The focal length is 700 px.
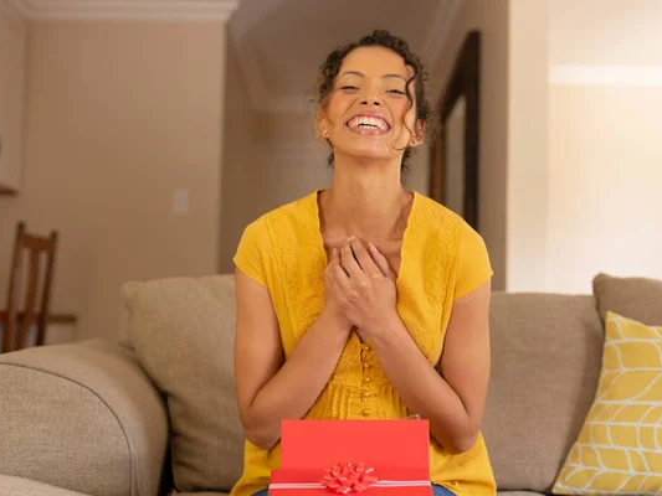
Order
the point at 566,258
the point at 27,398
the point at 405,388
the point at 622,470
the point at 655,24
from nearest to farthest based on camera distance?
the point at 405,388 < the point at 27,398 < the point at 622,470 < the point at 655,24 < the point at 566,258

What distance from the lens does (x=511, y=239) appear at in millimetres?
2646

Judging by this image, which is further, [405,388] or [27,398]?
[27,398]

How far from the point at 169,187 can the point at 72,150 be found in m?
0.55

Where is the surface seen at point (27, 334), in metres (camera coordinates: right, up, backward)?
(-1.42, -0.40, -3.31)

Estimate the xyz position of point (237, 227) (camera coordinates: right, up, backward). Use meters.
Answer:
(-0.65, 0.14, -4.89)

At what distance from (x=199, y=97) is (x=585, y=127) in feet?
9.51

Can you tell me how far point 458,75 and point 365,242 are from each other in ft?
9.16

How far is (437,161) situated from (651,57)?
175 centimetres

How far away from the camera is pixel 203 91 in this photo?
380 cm

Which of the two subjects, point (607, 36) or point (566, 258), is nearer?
point (607, 36)

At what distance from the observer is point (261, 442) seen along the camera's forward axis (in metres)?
0.93

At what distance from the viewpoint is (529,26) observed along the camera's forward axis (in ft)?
8.76

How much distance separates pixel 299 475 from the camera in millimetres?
695

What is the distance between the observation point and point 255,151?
5791mm

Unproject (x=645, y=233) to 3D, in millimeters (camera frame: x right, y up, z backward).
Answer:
(2278, 103, -5056)

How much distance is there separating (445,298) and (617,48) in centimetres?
415

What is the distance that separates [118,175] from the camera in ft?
12.3

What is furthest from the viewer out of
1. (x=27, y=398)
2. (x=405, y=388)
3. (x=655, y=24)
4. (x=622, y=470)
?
(x=655, y=24)

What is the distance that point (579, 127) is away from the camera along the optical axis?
513cm

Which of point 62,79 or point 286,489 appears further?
point 62,79

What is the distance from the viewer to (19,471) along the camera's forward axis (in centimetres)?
100

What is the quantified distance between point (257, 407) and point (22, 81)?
3430 mm
